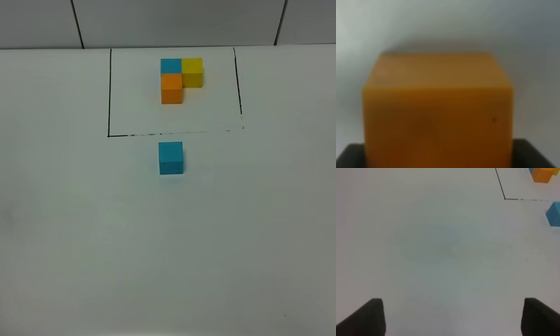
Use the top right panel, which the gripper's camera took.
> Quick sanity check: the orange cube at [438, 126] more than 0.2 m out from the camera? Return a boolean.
false
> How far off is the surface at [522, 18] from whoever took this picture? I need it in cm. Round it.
I'd say 14 cm.
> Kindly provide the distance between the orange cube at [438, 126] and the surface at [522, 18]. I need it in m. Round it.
Roughly 0.05 m in a straight line.
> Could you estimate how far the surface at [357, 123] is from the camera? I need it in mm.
About 145 mm from the camera.
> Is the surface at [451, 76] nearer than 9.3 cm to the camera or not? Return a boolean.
false
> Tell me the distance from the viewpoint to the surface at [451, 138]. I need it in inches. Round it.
5 in or so.
